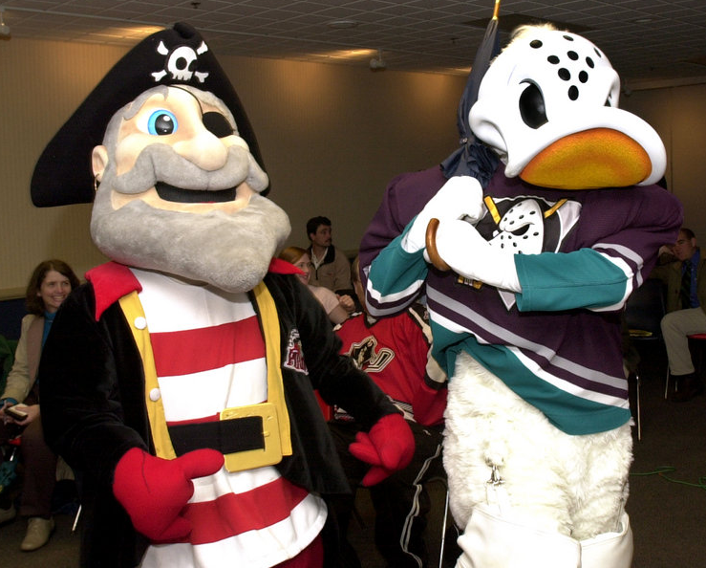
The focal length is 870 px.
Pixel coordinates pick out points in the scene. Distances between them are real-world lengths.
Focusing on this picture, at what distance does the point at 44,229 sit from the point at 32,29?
1559mm

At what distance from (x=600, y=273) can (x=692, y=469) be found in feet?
11.4

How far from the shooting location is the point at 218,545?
1.78 m

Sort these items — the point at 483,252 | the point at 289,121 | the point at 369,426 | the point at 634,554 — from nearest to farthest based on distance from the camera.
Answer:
the point at 483,252 → the point at 369,426 → the point at 634,554 → the point at 289,121

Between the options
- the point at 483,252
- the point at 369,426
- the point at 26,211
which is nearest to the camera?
the point at 483,252

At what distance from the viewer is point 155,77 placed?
1912 millimetres

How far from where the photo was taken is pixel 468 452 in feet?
5.90

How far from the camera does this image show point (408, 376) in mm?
3401

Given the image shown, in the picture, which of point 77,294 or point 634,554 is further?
point 634,554

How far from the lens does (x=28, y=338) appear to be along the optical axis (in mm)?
4352

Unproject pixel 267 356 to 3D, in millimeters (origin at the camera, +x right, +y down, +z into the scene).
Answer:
(-188, 158, 1904)

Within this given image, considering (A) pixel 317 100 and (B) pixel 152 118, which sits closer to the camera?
(B) pixel 152 118

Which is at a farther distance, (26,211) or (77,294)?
(26,211)

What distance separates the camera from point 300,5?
245 inches

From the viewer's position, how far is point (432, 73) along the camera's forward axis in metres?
10.6

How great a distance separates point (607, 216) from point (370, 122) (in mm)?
8301

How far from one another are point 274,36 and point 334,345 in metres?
5.84

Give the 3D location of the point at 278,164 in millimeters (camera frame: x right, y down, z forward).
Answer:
(-750, -1198, 8769)

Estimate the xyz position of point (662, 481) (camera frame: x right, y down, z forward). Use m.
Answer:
(1.61, 1.03, 4.52)

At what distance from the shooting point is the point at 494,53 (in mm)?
1930

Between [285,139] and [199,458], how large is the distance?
24.4ft

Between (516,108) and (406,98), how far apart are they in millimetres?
8864

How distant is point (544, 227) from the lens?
1.79 metres
